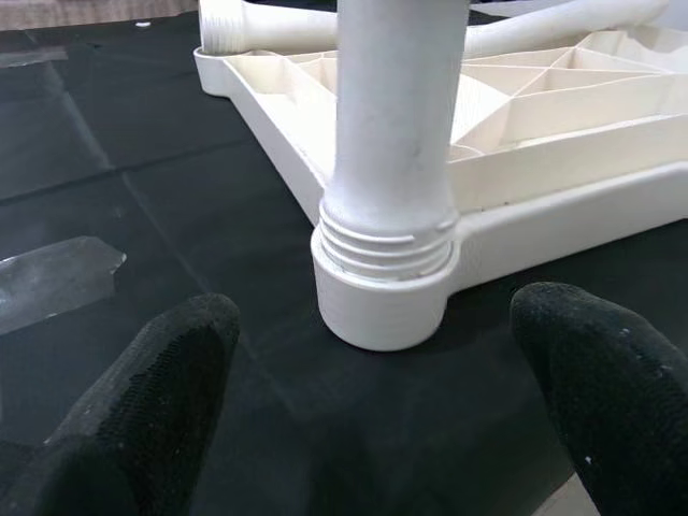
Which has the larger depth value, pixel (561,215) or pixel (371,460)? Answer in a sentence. Of the two, pixel (561,215) and pixel (371,460), the farther is pixel (561,215).
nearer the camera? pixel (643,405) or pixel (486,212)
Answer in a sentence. Looking at pixel (643,405) and pixel (486,212), the camera sits closer to pixel (643,405).
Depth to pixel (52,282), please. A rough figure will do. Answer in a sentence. The distance between the camera and pixel (52,282) comes out to 205 mm.
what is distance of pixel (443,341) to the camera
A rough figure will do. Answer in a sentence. The distance between the camera and pixel (443,341) comes out to 181 mm.
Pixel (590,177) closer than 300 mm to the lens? yes
